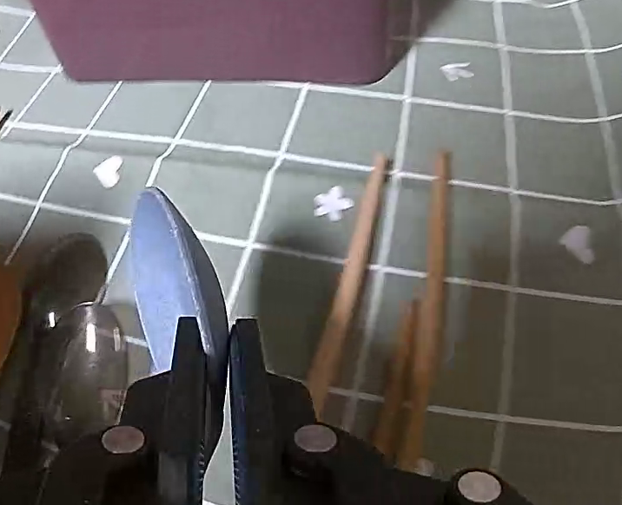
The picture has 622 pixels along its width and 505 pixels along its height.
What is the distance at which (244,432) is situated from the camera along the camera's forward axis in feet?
0.28

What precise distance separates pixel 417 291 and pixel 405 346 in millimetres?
22

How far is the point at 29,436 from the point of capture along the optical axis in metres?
0.16

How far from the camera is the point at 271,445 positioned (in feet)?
0.27

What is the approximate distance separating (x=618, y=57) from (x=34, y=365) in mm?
306

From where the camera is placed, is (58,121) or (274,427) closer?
(274,427)

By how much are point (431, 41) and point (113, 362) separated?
0.22 m

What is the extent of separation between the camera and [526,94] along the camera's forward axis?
0.24 m

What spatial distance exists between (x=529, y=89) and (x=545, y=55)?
33 mm

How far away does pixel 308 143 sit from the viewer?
0.23 m

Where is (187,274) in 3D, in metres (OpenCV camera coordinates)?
(-0.031, 0.006, 0.134)

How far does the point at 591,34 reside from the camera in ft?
0.82

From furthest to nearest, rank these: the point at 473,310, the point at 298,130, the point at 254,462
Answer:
the point at 298,130, the point at 473,310, the point at 254,462

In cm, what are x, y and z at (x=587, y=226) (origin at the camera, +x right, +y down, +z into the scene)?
(11.3, -0.7, 19.6)

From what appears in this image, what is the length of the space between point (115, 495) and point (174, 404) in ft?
0.08

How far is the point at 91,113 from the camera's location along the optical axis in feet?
0.82

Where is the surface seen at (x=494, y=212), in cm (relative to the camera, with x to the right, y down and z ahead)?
(7.4, -1.5, 20.5)

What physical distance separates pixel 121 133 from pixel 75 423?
0.14 meters

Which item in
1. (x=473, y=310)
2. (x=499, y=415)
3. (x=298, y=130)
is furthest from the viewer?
(x=298, y=130)

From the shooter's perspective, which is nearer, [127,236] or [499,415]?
[499,415]

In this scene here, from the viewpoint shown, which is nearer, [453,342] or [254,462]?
[254,462]

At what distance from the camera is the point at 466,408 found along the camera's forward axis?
16.5cm

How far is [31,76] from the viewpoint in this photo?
0.896 ft
